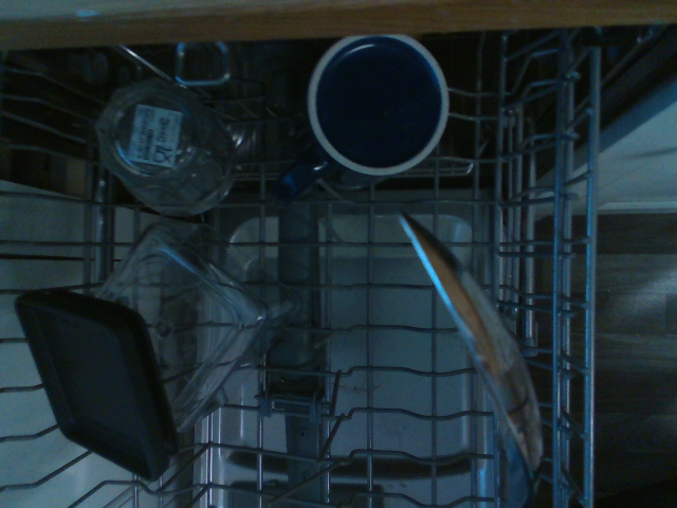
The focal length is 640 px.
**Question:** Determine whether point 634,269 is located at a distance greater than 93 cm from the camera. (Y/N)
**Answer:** Y

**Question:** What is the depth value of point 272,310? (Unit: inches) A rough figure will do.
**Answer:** 18 in

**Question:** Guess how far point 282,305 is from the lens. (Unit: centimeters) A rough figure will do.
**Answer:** 48 cm

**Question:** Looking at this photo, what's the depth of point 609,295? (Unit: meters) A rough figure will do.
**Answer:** 1.19 m

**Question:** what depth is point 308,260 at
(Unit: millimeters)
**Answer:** 480 mm

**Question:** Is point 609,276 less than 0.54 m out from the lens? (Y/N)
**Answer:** N

